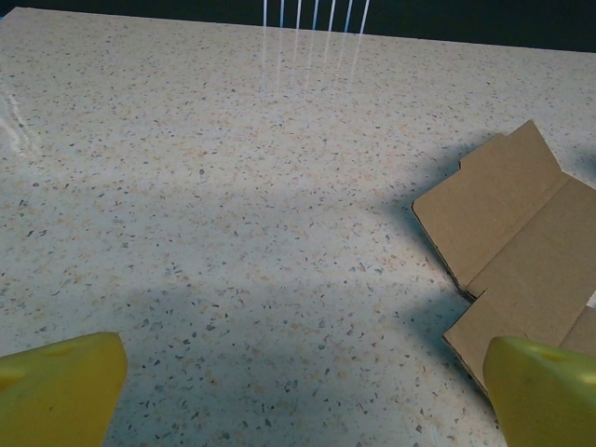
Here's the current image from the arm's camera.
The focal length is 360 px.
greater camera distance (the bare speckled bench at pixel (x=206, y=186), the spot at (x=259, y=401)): the bare speckled bench at pixel (x=206, y=186)
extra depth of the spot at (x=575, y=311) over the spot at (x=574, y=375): 127 millimeters
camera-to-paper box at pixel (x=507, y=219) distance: 235 millimeters
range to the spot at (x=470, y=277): 204 millimeters
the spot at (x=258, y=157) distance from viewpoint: 253 millimeters
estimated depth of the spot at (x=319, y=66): 349 millimeters
